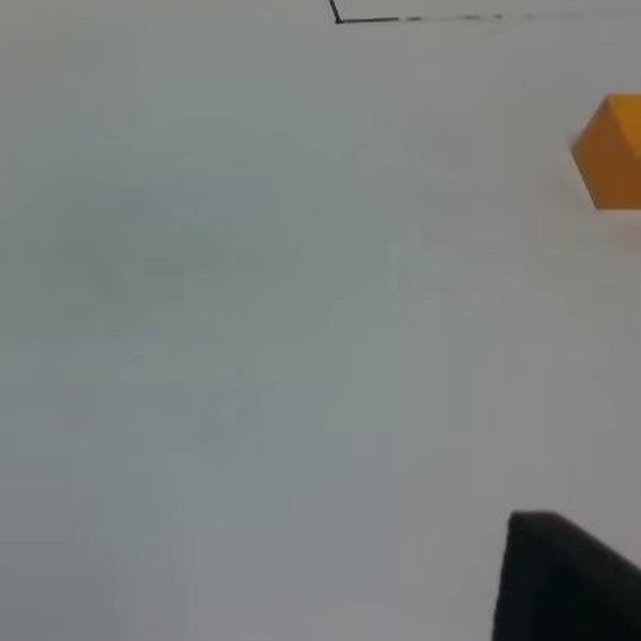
Query: How far does the orange block sit to either side of the jaws? Use centimetres. Roughly is fine.
Result: 20 cm to the right
Query: Report the distance the orange block lies ahead of the fingertips along the gripper's heading. Use centimetres. Roughly is fine.
Result: 33 cm
